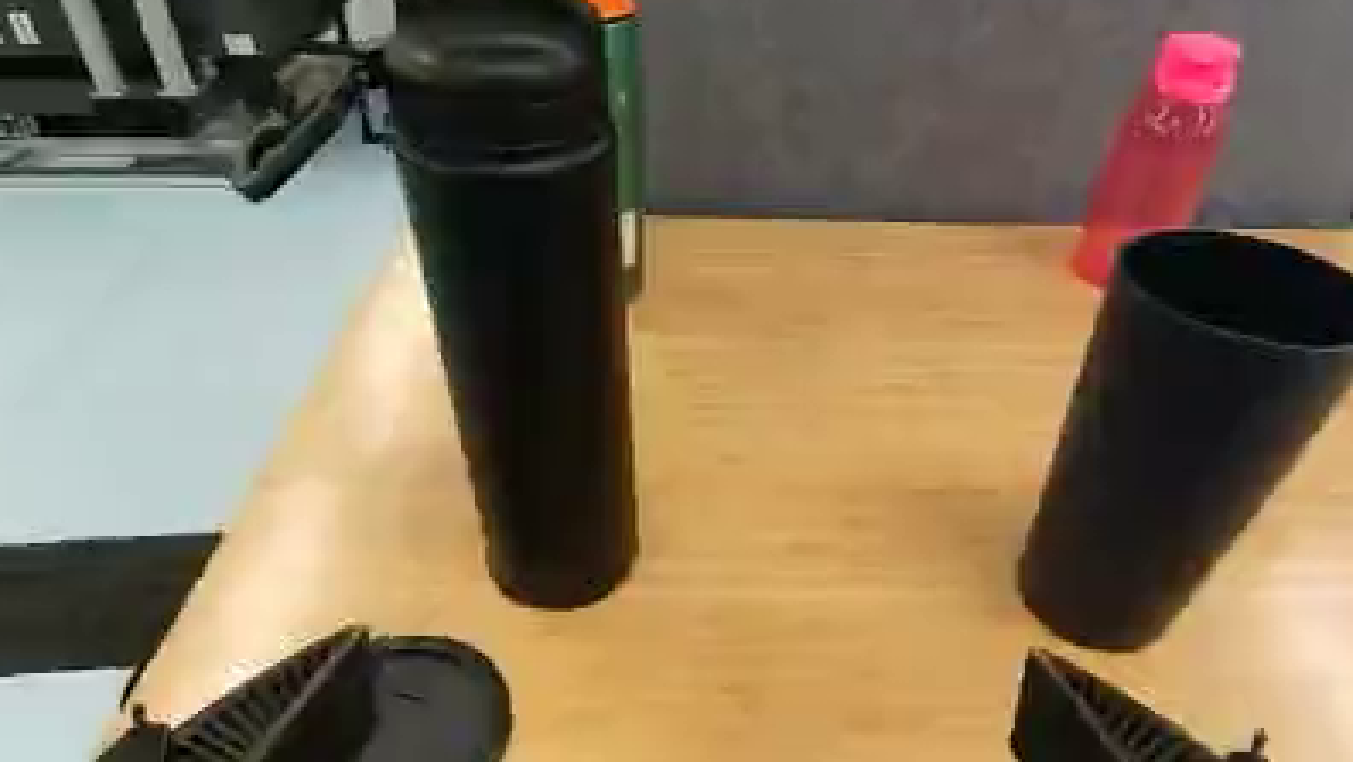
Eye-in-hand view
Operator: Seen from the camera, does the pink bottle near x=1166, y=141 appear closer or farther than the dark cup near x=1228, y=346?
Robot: farther
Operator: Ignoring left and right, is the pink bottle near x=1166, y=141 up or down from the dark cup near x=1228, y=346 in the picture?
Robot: up
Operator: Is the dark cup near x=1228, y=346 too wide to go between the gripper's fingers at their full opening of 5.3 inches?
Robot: no
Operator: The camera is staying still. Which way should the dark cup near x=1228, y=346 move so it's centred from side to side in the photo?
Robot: left
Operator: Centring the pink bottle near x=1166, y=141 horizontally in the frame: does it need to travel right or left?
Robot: left
